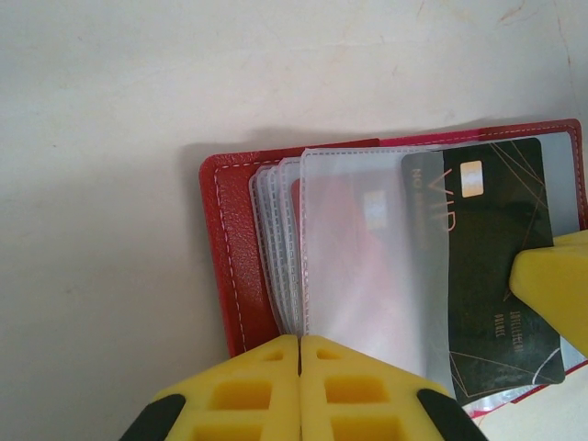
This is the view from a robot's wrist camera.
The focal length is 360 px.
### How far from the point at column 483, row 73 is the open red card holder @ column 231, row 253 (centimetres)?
About 11.7 centimetres apart.

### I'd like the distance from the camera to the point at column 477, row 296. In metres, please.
0.117 metres from the camera.

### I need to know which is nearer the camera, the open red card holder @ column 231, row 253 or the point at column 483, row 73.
The open red card holder @ column 231, row 253 is nearer the lens.

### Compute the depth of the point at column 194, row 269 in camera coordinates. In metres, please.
It's 0.094 metres away.

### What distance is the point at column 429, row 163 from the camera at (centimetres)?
About 10.6 centimetres from the camera.

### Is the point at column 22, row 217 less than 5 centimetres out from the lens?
No.

